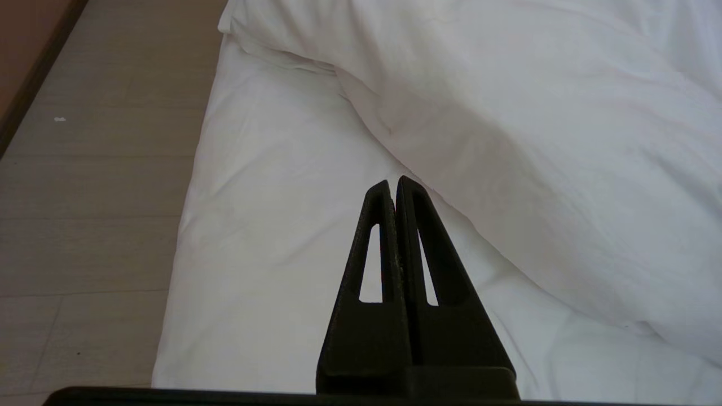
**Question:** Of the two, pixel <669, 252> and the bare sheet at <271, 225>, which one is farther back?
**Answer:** bare sheet at <271, 225>

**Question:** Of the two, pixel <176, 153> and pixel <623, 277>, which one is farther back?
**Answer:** pixel <176, 153>

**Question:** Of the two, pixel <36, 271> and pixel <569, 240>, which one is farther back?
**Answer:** pixel <36, 271>

